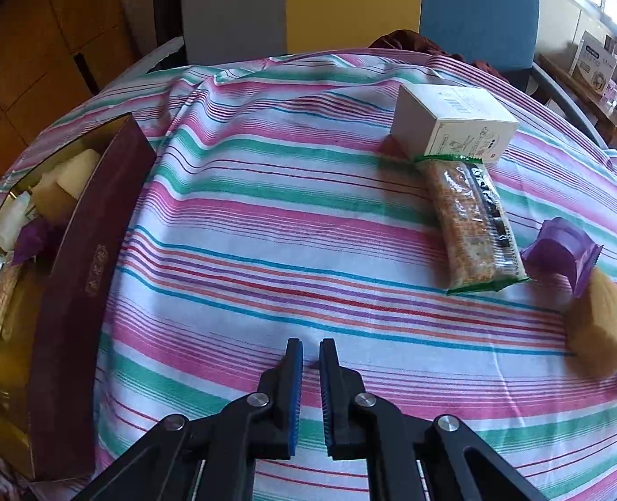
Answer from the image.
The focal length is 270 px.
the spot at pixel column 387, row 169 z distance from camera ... 19 centimeters
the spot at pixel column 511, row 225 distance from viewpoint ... 16 centimeters
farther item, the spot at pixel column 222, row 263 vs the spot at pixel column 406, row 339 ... the spot at pixel column 222, row 263
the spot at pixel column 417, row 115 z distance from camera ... 16 centimeters
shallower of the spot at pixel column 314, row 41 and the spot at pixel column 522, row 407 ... the spot at pixel column 522, row 407
